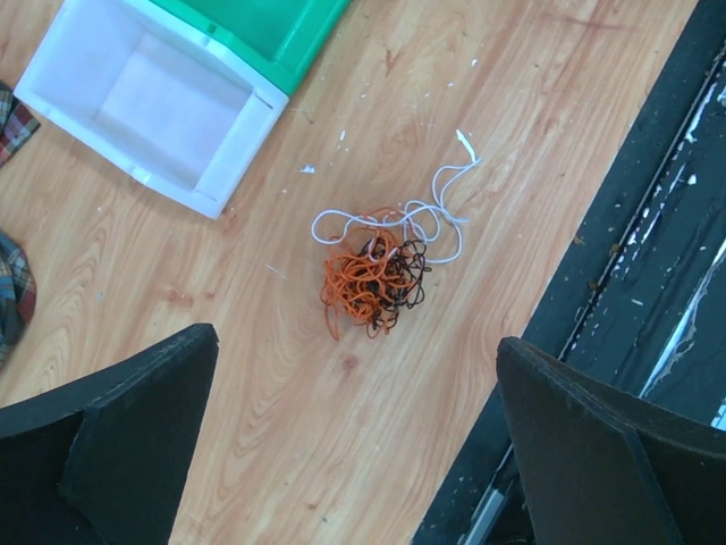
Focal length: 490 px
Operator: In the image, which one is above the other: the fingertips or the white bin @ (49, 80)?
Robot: the white bin @ (49, 80)
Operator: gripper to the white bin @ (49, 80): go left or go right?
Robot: left
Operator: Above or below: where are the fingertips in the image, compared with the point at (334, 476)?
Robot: above
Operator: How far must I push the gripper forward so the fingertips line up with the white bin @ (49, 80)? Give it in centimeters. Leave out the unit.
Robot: 29.3
